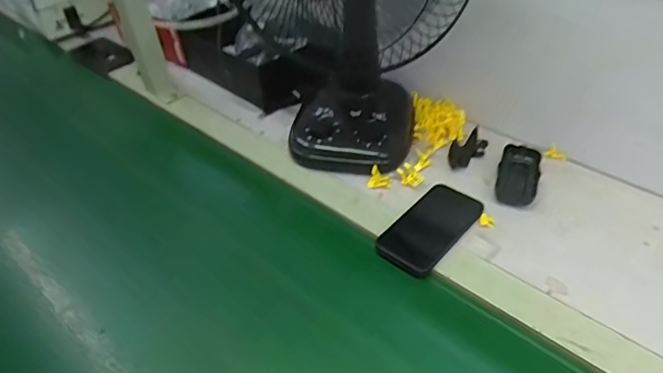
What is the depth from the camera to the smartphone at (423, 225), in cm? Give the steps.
Edges: (461, 192), (396, 266)
Real span across the line of sight ≈ 12.4 cm
Span in pixels = √((461 − 396)² + (266 − 192)²) = 98 px
Focal length ≈ 480 px
Distance = focal length × real span ÷ span in pixels = 480 × 12.4 ÷ 98 = 60.7 cm
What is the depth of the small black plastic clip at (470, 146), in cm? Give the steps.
Edges: (449, 164), (487, 141)
Real span across the line of sight ≈ 6.7 cm
Span in pixels = √((487 − 449)² + (164 − 141)²) = 44 px
Distance = focal length × real span ÷ span in pixels = 480 × 6.7 ÷ 44 = 73.1 cm
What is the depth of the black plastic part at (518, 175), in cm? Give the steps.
Edges: (524, 146), (511, 206)
Real span across the line of sight ≈ 8.4 cm
Span in pixels = √((524 − 511)² + (206 − 146)²) = 61 px
Distance = focal length × real span ÷ span in pixels = 480 × 8.4 ÷ 61 = 66.1 cm
